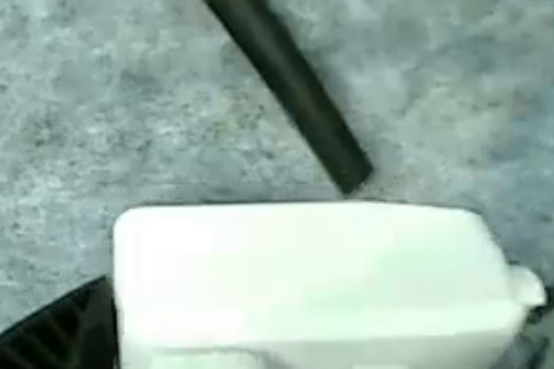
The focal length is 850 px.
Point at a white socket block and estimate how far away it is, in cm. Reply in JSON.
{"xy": [375, 311], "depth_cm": 10.2}
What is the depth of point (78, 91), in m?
0.102
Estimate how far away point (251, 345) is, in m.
0.103
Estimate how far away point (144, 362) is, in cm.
10.6
